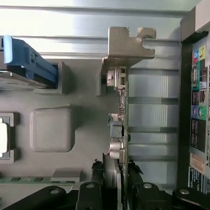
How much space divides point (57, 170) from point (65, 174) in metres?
0.016

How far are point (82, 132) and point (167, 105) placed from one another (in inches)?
4.80

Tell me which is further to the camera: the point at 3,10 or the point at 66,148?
the point at 3,10

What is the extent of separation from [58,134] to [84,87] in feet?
0.477

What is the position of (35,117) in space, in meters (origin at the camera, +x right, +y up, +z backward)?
(-0.046, -0.008, -0.137)

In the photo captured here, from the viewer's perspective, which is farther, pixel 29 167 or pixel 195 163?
pixel 29 167

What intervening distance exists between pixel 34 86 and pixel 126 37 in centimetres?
13.1

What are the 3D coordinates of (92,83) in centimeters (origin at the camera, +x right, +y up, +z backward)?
(-1.7, 2.8, -27.7)

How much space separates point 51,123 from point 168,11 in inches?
9.25

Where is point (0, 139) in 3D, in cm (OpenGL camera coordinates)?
(-13.1, -4.3, -26.0)

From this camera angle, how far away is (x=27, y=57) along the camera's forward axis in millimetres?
133

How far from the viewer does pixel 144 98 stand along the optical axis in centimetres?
28.6

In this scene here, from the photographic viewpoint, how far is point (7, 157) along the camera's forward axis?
0.263 metres

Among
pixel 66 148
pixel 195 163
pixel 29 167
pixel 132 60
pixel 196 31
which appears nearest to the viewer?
pixel 132 60

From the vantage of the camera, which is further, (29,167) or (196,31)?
(29,167)

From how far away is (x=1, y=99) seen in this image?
27.3 cm

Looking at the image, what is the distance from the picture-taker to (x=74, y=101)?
0.907 ft

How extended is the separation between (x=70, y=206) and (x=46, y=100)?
0.647ft

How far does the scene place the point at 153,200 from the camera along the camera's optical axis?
9.0cm

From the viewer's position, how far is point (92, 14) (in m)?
0.281

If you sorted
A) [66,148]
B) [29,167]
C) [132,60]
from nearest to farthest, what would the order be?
[132,60] → [66,148] → [29,167]

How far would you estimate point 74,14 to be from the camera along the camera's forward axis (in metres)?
0.281

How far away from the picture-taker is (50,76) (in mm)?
212
